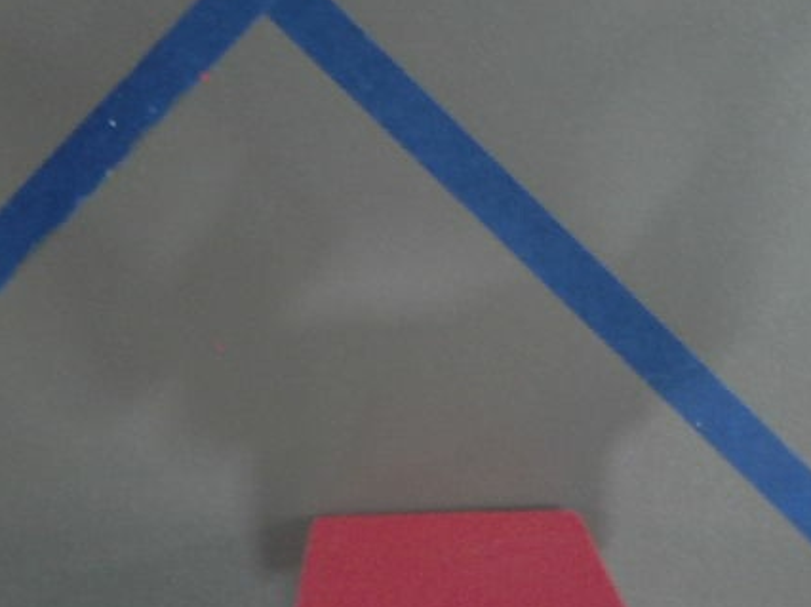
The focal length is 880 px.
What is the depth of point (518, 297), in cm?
16.5
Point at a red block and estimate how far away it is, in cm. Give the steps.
Location: (433, 581)
Edges: (303, 579), (610, 579)
Size in pixels = 610 − 303 = 307 px
Actual size ≈ 5.0 cm
Depth = focal length × actual size ÷ size in pixels = 880 × 5.0 ÷ 307 = 14.3 cm
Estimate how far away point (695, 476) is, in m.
0.171
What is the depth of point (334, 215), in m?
0.162
